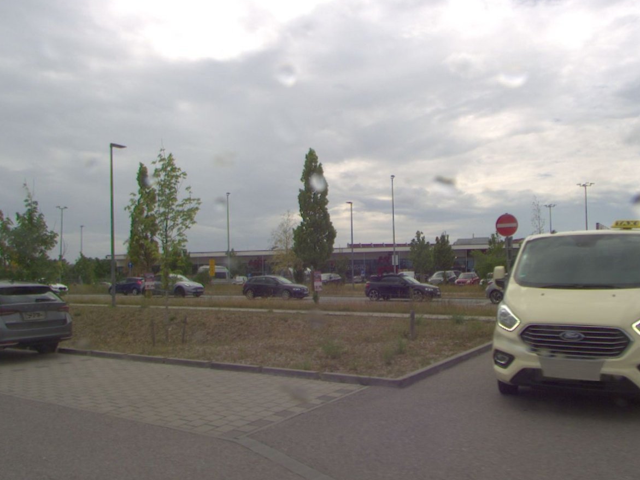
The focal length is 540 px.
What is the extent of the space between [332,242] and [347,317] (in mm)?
7043

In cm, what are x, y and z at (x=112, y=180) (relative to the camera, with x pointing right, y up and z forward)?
(-927, 254, 2502)

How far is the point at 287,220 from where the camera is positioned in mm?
49996

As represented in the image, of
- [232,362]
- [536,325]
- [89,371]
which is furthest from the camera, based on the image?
[232,362]

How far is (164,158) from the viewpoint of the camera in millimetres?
16828

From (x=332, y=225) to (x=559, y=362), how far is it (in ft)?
61.0

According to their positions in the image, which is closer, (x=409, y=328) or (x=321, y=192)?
(x=409, y=328)

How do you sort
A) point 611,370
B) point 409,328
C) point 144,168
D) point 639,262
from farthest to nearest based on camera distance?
point 144,168 > point 409,328 > point 639,262 > point 611,370

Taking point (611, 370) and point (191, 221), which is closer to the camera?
point (611, 370)

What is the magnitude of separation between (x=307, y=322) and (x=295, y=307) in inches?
236

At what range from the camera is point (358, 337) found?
40.0 ft

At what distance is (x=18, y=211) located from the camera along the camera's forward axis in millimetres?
20887

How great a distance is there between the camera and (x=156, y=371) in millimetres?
8638

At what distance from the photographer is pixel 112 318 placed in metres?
22.9

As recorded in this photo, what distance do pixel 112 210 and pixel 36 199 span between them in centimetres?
452

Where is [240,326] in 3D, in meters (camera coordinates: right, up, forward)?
(-2.69, -2.83, 18.37)

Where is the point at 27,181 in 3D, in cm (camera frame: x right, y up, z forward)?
(-1050, 200, 2024)

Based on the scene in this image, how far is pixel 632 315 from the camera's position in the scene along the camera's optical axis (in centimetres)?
508

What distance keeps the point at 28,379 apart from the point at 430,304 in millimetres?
14945

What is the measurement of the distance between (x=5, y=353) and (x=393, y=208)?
42794 mm

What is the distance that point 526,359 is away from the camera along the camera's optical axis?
18.0ft

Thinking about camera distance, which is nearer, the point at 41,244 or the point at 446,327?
the point at 446,327

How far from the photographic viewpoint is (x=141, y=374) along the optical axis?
846cm
